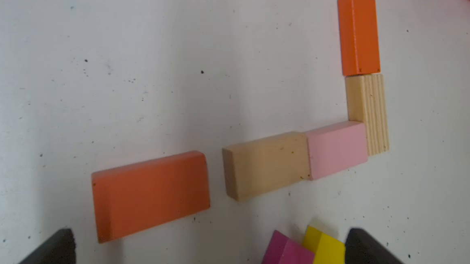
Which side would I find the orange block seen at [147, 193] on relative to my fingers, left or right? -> Left
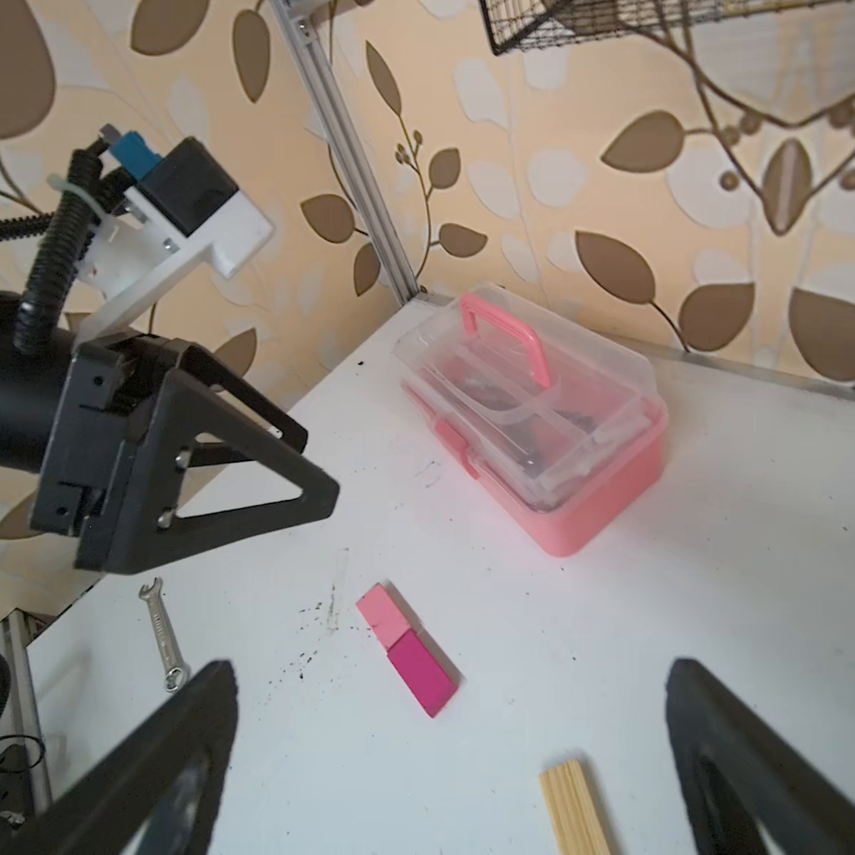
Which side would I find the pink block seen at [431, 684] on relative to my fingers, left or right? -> Left
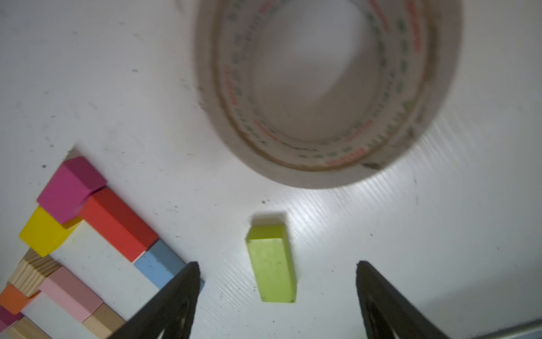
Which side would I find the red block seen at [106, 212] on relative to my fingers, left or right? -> Left
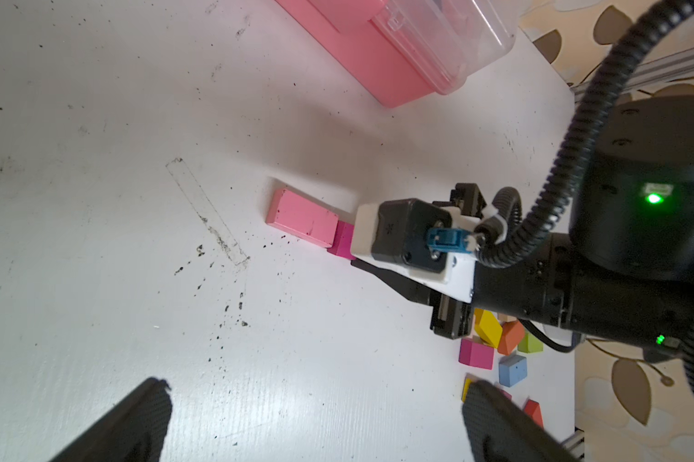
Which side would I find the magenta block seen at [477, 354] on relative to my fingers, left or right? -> Right
